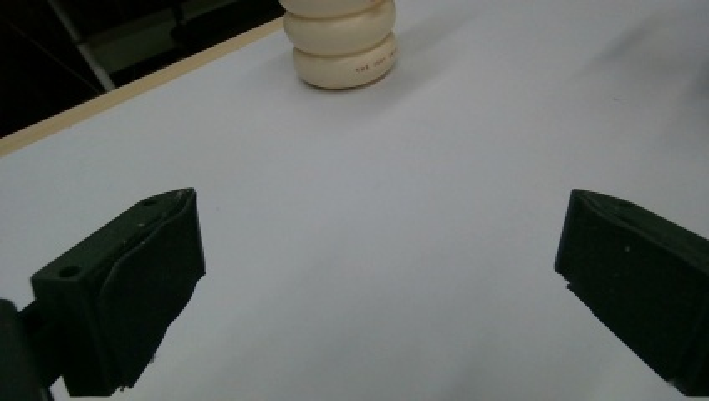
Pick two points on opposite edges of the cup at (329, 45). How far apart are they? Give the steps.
Actual span ≈ 9.2 cm
Endpoints: (293, 45), (395, 45)
Span in pixels = 395 − 293 = 102 px
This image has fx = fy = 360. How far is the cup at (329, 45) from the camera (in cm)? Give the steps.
Depth = focal length × actual span / span in pixels = 360 × 9.2 / 102 = 32.5 cm
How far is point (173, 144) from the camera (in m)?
0.31
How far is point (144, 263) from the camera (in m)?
0.07
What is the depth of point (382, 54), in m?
0.32
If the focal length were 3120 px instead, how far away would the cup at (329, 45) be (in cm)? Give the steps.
Depth = focal length × actual span / span in pixels = 3120 × 9.2 / 102 = 281.4 cm
